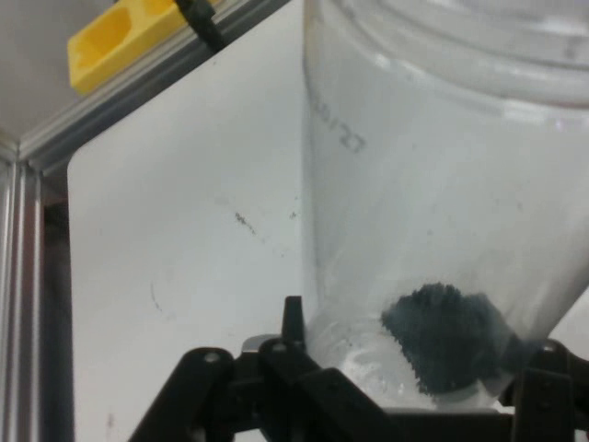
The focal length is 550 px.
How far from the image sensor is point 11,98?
3.388 ft

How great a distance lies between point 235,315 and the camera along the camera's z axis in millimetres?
491

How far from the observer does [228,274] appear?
1.700 ft

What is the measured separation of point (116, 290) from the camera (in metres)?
0.580

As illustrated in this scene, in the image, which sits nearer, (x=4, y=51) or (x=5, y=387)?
(x=5, y=387)

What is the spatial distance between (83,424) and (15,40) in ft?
3.007

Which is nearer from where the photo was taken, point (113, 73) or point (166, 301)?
point (166, 301)

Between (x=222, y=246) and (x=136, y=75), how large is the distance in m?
0.417

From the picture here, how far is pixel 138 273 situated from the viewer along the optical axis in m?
0.577

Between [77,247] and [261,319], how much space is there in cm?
28.6

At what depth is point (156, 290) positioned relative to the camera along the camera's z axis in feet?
1.812

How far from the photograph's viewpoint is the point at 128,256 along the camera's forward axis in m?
0.598

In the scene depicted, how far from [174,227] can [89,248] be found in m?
0.120

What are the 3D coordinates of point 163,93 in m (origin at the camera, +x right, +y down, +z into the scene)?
(-0.169, -0.164, 0.720)

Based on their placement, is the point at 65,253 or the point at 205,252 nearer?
the point at 205,252

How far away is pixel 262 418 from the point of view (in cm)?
13.4

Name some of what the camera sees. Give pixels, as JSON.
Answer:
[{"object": "cup", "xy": [443, 183]}]

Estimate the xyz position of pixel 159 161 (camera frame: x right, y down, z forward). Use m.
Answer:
(-0.159, -0.069, 0.655)
